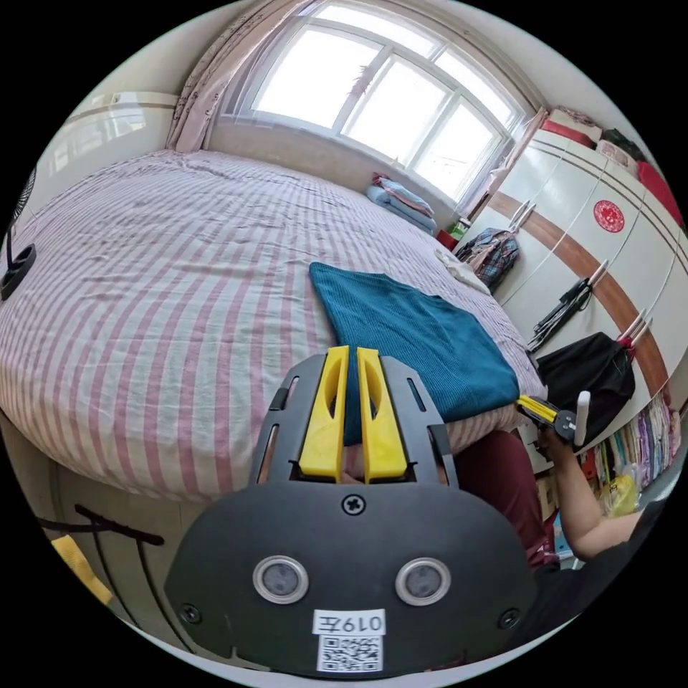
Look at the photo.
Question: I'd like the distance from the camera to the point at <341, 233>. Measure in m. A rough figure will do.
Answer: 0.85 m

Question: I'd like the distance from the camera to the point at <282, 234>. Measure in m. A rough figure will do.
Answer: 0.63 m

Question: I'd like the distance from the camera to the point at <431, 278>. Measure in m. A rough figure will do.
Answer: 0.99 m

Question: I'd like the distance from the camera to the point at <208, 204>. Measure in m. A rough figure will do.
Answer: 0.56 m

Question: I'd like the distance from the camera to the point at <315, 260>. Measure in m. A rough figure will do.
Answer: 0.59 m

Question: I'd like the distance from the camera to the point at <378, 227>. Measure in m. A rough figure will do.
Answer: 1.20 m

